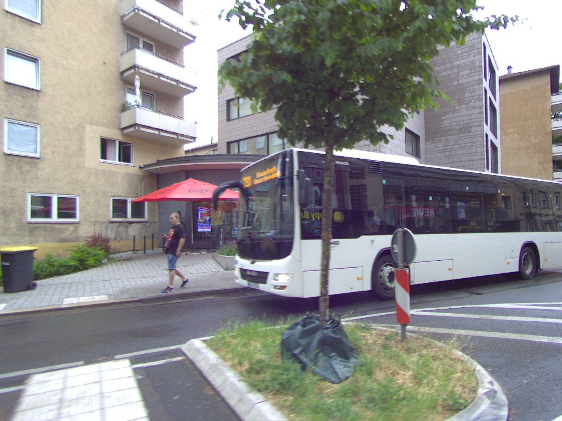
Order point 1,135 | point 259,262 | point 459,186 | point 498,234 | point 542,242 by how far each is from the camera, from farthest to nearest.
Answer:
point 1,135 → point 459,186 → point 542,242 → point 498,234 → point 259,262

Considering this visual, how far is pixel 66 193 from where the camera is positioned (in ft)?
50.1

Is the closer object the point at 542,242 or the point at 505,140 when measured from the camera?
the point at 542,242

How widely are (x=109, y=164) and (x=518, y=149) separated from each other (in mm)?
42790

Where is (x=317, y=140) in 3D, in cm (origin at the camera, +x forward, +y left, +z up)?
(379, -40, 74)

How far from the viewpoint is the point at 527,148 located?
39.4 m

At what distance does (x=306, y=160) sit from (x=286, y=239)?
58.2 inches

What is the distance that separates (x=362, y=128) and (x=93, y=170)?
51.8 feet

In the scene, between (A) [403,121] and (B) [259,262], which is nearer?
(A) [403,121]

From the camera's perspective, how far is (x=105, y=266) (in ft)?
40.0

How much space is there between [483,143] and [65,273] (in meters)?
28.9

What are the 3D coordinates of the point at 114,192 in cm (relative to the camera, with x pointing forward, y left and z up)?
(1692, 815, 87)

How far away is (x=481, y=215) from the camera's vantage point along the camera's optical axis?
10.1 metres

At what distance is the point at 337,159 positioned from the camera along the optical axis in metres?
3.61

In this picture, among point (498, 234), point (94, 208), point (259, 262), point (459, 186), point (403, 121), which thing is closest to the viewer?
point (403, 121)

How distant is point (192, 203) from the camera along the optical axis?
1795cm

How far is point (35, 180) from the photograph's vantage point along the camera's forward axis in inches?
564

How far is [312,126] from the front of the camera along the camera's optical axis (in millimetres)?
3606

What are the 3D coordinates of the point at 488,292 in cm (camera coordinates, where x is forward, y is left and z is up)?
(917, -551, -210)

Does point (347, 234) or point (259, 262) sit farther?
point (259, 262)

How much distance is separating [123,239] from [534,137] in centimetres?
4343

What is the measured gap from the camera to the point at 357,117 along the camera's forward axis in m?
3.60

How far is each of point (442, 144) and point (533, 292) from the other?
23271 mm
